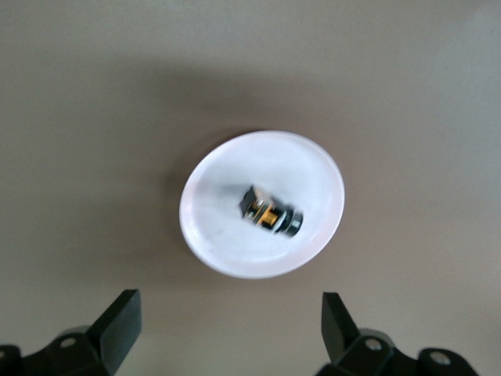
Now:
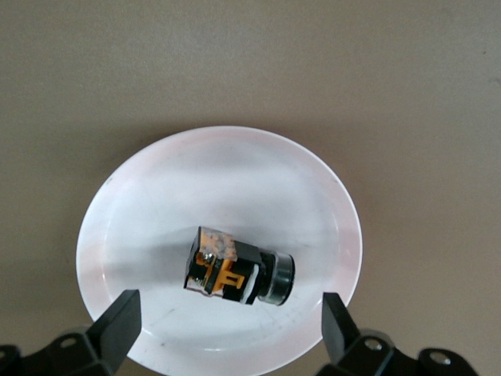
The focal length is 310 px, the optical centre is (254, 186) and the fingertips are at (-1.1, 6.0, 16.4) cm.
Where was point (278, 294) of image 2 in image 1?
[290, 232]
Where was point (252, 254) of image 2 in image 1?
[282, 207]
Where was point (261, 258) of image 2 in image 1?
[285, 210]
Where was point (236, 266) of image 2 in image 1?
[273, 212]
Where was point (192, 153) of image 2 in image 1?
[258, 143]
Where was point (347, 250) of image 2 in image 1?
[332, 216]
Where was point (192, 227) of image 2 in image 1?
[247, 183]
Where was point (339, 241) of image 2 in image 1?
[329, 210]
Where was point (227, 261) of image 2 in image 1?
[269, 208]
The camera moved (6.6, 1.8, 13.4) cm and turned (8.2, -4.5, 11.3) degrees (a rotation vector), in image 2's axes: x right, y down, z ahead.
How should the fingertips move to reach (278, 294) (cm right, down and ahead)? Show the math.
Match in image 1: (290, 232)
Lens distortion: small
Without the rotation = (290, 232) rotated by (-8.2, 4.5, -11.3) degrees = (330, 268)
Disparity in x = 330 − 278 = 52 px
Pixels from centre = 330 − 254 = 76 px
Depth = (focal length × move right − pixels from centre × move ahead) / disparity = (310 × 6.6 − 76 × 13.4) / 52 = (2046 − 1018.4) / 52 = 1027.6 / 52 = 19.8 cm
Right of the camera = (x − centre x) × depth / focal length = (278 − 254) × 19.8 / 310 = 1.5 cm
Down from the camera = (y − centre y) × depth / focal length = (294 − 186) × 19.8 / 310 = 6.9 cm
Offset = (right, down, depth) − fingertips = (1.5, 6.9, 19.8) − (-1.1, 6.0, 16.4) = (2.6, 0.9, 3.4) cm
Between the fingers? no
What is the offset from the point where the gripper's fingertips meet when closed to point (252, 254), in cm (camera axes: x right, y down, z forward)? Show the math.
Match in image 1: (282, 207)
Lens distortion: small
Without the rotation = (282, 207) rotated by (-8.2, 4.5, -11.3) degrees = (316, 244)
Disparity in x = 316 − 252 = 64 px
Pixels from centre = 316 − 254 = 62 px
Depth = (focal length × move right − pixels from centre × move ahead) / disparity = (310 × 6.6 − 62 × 13.4) / 64 = (2046 − 830.8) / 64 = 1215.2 / 64 = 19.0 cm
Right of the camera = (x − centre x) × depth / focal length = (252 − 254) × 19.0 / 310 = -0.1 cm
Down from the camera = (y − centre y) × depth / focal length = (254 − 186) × 19.0 / 310 = 4.2 cm
Offset = (right, down, depth) − fingertips = (-0.1, 4.2, 19.0) − (-1.1, 6.0, 16.4) = (1.0, -1.8, 2.6) cm
Between the fingers? no
